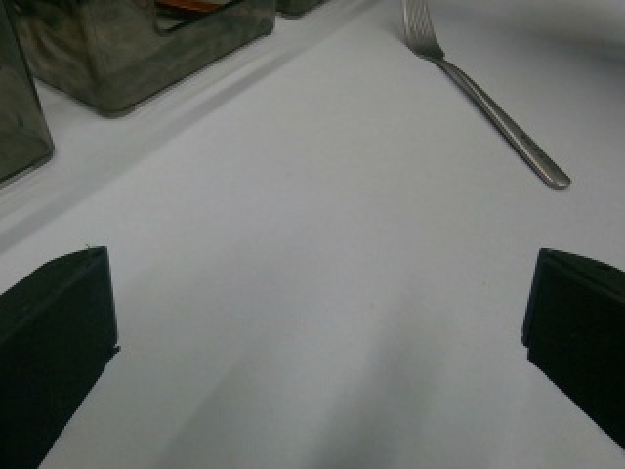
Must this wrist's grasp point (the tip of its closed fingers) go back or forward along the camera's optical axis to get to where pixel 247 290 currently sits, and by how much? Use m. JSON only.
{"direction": "forward", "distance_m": 0.040}

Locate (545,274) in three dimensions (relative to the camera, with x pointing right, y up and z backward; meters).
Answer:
(0.044, -0.008, -0.083)

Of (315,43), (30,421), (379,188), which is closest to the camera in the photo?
(30,421)

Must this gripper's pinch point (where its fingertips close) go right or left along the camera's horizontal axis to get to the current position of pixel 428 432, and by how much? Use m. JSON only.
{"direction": "right", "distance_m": 0.034}

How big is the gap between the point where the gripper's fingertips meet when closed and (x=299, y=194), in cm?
8.2

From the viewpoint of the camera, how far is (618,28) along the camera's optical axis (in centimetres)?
39.0

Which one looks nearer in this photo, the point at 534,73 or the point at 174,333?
the point at 174,333

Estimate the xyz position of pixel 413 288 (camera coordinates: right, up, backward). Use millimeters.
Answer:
(38, -21, -167)

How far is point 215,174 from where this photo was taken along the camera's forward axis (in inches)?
7.56

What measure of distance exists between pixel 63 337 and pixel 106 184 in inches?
4.93

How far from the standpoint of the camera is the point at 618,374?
0.072 metres

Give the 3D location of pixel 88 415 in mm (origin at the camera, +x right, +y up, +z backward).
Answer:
(-65, -52, -117)

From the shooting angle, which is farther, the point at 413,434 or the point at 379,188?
the point at 379,188

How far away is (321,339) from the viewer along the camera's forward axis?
146 millimetres

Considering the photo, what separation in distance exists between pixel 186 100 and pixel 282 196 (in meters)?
0.087

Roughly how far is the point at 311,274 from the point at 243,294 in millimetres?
28

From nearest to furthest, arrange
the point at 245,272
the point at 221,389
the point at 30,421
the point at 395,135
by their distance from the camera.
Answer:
the point at 30,421
the point at 221,389
the point at 245,272
the point at 395,135

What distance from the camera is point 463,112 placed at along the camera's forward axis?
25.9 centimetres

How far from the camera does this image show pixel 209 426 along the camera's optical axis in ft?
0.398

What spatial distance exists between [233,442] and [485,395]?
83 mm

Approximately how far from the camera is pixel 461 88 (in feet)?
0.911

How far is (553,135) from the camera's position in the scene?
0.256 metres

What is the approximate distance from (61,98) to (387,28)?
0.235 metres

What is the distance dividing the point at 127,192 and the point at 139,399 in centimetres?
9.0

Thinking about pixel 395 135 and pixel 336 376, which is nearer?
pixel 336 376

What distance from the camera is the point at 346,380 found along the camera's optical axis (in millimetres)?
138

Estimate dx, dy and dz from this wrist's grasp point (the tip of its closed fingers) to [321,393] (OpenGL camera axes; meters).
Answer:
(0.001, -0.042, -0.020)
